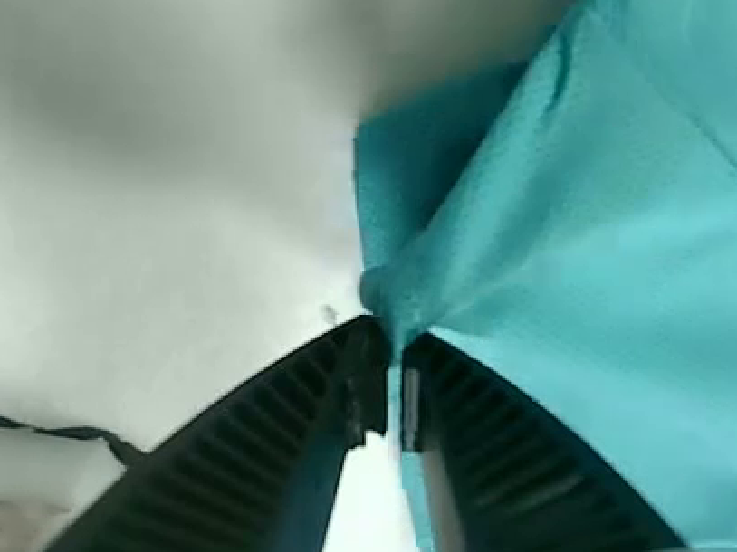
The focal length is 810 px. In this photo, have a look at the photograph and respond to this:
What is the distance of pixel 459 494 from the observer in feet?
0.306

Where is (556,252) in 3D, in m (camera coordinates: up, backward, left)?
(0.004, -0.141, -0.033)

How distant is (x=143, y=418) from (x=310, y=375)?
0.233 ft

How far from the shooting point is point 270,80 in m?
0.138

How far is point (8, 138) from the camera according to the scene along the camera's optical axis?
14.8 centimetres

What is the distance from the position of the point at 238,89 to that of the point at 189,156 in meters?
0.016

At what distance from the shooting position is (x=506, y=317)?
149mm

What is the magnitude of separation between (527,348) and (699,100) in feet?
0.178

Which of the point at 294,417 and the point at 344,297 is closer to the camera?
the point at 294,417

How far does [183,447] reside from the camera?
4.00 inches

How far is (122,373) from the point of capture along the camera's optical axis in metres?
0.170

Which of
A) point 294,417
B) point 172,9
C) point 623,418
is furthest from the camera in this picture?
point 623,418

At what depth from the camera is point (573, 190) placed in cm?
13.5

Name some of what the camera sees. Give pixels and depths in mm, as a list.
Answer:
- teal shirt [707, 156]: 133 mm

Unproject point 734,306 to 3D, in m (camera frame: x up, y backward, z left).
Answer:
(-0.006, -0.148, -0.068)

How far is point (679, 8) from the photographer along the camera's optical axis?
12.2 centimetres

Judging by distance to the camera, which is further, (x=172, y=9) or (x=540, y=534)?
(x=172, y=9)

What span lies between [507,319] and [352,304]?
3.0cm
